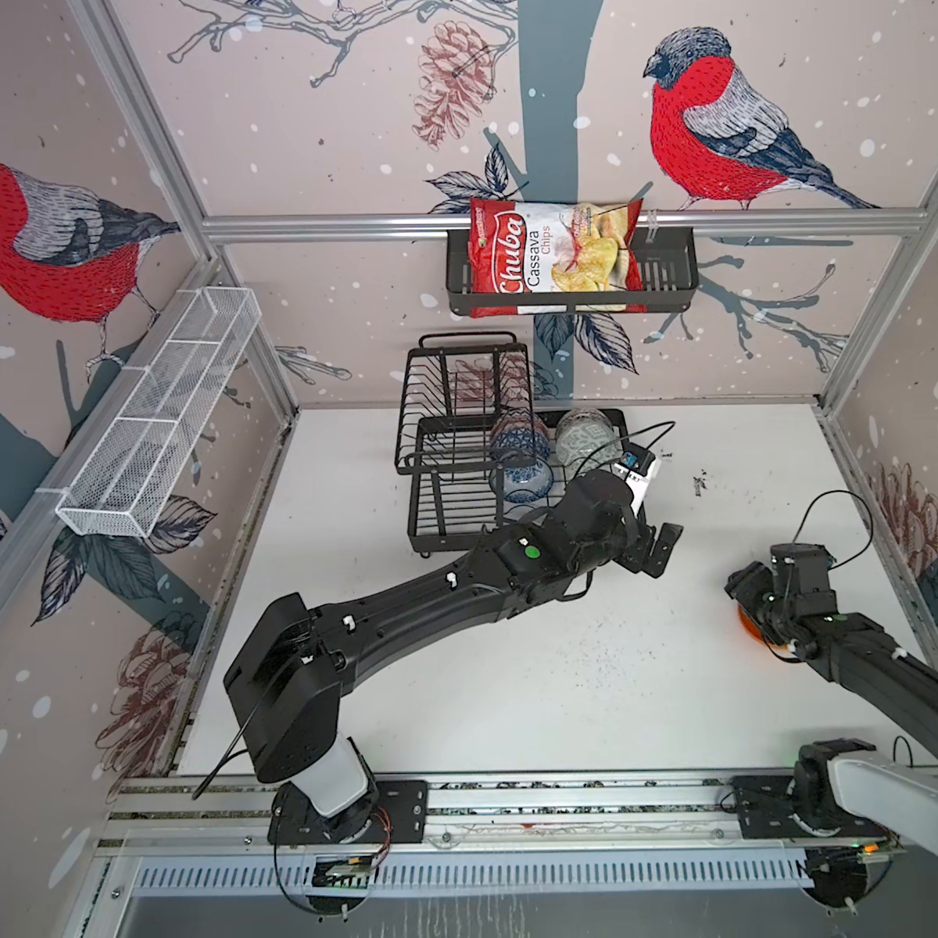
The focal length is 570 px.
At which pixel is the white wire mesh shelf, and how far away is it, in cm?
(131, 470), 73.0 cm
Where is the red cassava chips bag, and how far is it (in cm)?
(517, 246), 90.8 cm
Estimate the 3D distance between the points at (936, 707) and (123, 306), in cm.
106.7
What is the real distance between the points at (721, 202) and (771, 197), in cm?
8.2
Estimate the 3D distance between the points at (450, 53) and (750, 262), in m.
0.62
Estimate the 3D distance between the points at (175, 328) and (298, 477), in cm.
37.5
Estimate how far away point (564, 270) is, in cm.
91.3
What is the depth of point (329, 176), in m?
0.93
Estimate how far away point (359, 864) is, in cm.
71.3
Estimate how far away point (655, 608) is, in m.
0.94
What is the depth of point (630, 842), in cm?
72.3
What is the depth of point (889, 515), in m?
1.09
